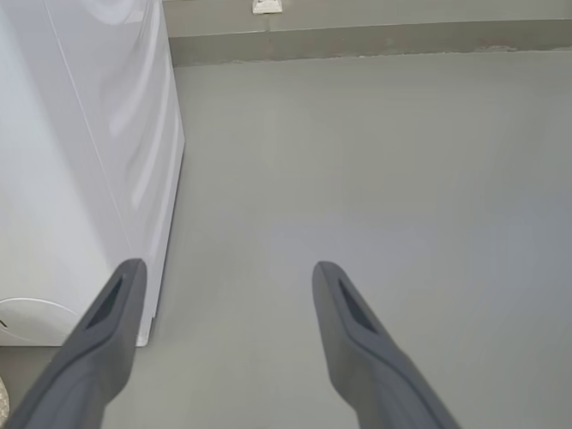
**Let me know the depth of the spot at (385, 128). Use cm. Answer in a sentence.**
In camera coordinates, the spot at (385, 128) has a depth of 83.2 cm.

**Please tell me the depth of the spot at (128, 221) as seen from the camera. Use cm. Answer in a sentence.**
The spot at (128, 221) has a depth from the camera of 41.6 cm.

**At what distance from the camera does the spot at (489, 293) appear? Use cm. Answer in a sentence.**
From where the picture was taken, the spot at (489, 293) is about 56.1 cm away.

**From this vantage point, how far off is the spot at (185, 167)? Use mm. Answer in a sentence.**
Seen from the camera, the spot at (185, 167) lies at a depth of 738 mm.

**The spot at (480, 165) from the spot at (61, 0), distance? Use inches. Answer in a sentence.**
A straight line from the spot at (480, 165) to the spot at (61, 0) would be 26.9 in long.

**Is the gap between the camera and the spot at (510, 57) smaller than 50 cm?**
no

